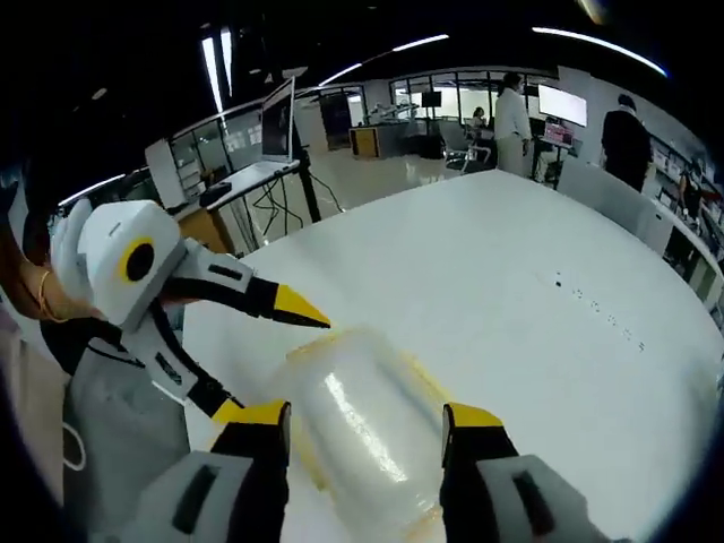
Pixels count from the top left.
Which of these two is further from the camera: the point at (565,346), the point at (224,218)?
Answer:
point at (224,218)
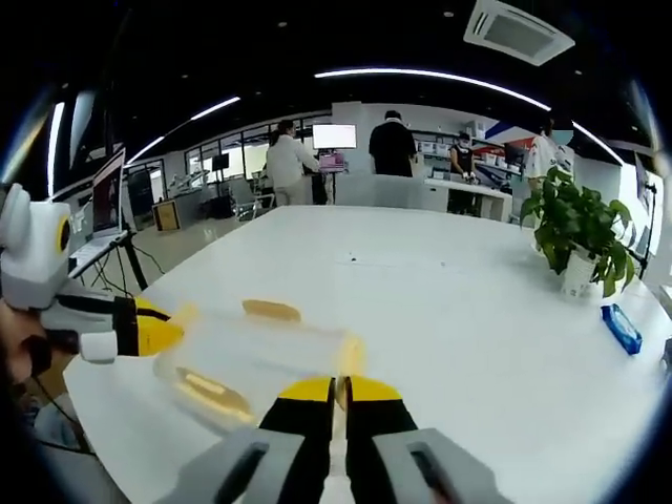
Which of these two is further from the camera: the point at (390,233), the point at (173,377)?
Answer:
point at (390,233)
